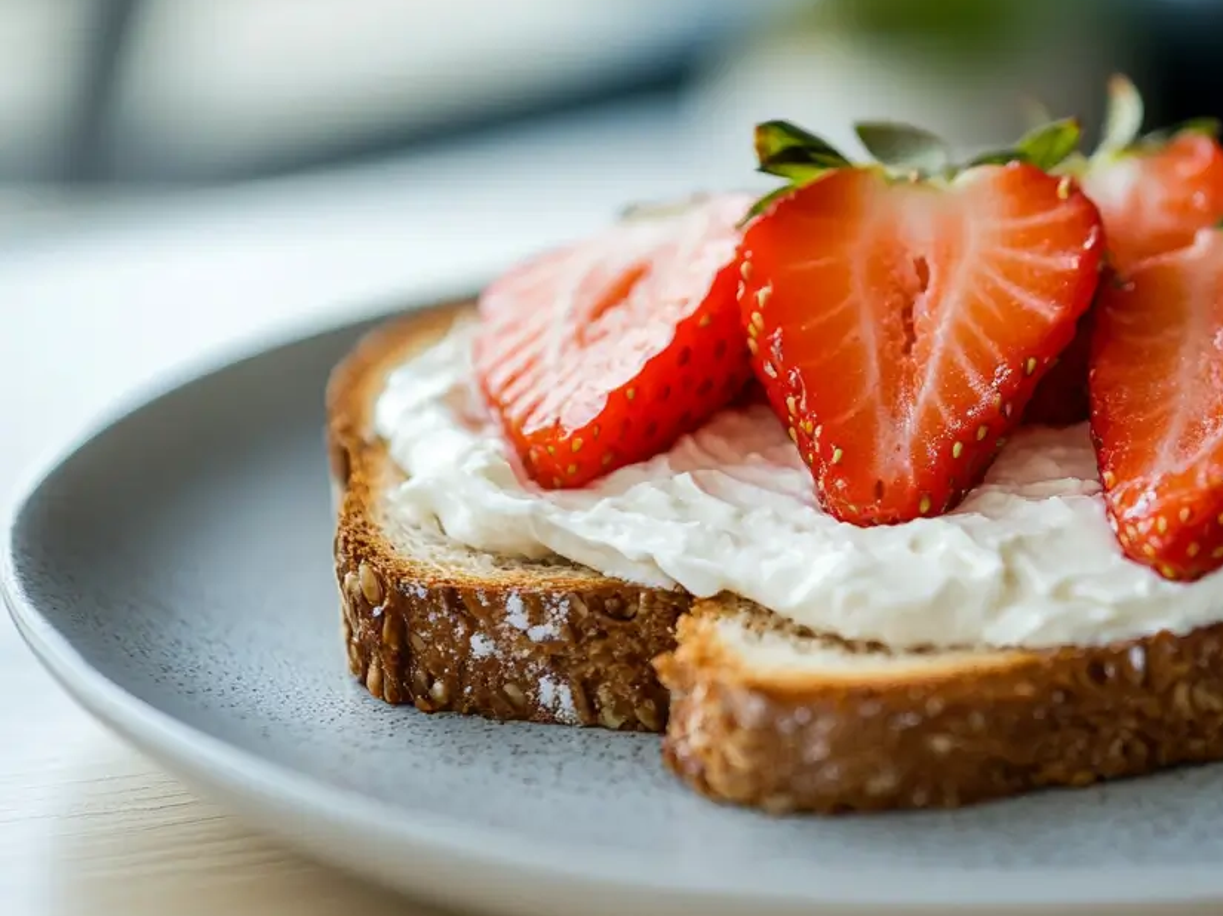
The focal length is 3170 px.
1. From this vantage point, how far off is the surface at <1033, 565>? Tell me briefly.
Maybe 257 millimeters.
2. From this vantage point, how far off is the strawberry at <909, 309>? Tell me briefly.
Maybe 272 millimeters.
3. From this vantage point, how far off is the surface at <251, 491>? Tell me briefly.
Maybe 311 millimeters.
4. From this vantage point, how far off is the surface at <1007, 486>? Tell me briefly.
Maybe 271 millimeters.
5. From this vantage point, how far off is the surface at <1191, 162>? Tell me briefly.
Maybe 304 millimeters.
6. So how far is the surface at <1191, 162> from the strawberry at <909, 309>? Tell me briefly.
Somewhere around 44 millimeters.
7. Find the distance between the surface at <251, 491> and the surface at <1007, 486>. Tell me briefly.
84 millimeters
